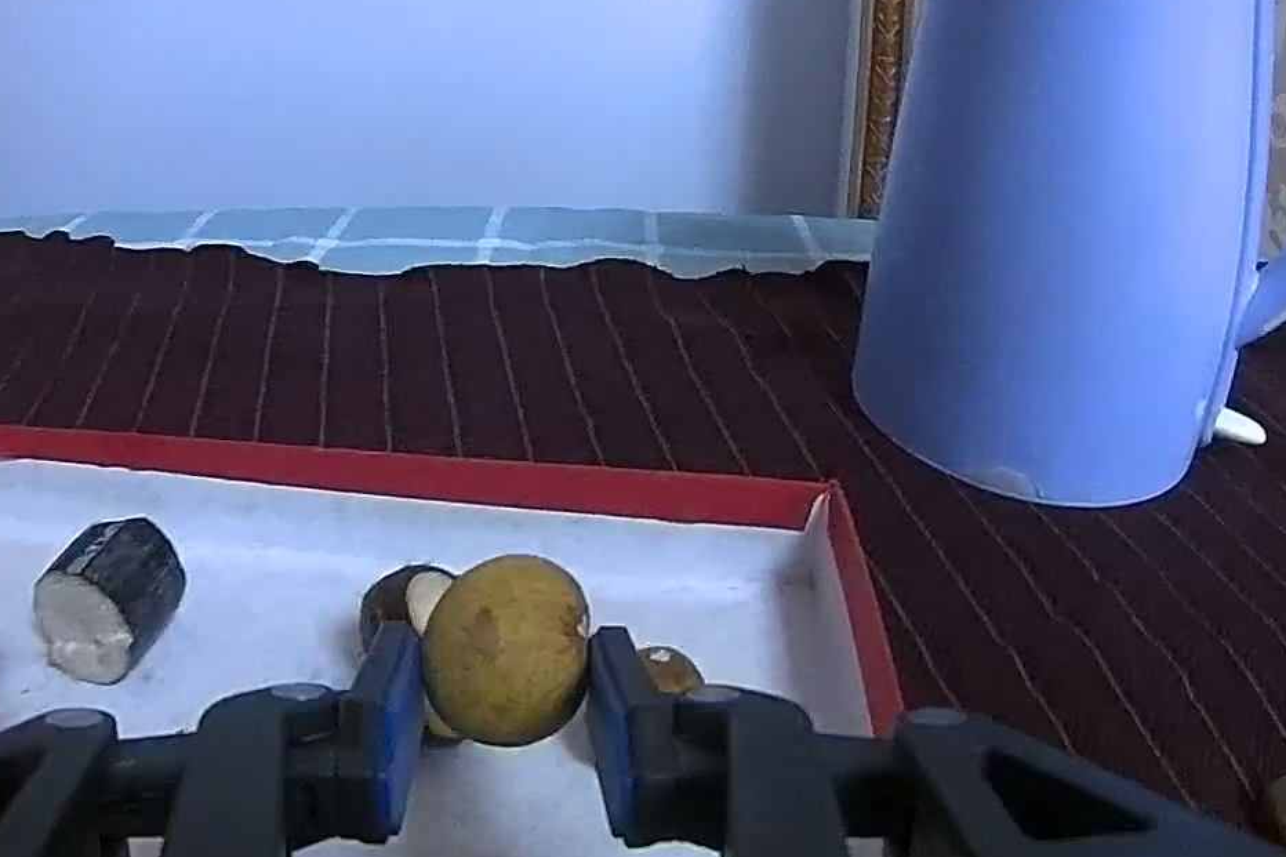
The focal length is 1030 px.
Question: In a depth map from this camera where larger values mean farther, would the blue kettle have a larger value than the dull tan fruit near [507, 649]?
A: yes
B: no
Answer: A

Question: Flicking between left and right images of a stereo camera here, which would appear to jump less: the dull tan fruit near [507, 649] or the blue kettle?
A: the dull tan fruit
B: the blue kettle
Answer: B

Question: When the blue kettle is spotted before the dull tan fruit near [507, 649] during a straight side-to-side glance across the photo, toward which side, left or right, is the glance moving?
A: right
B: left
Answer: B

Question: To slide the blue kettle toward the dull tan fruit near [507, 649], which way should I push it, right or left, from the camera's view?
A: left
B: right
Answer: A

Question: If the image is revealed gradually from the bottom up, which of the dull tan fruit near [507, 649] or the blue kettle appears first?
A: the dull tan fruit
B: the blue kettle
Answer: A

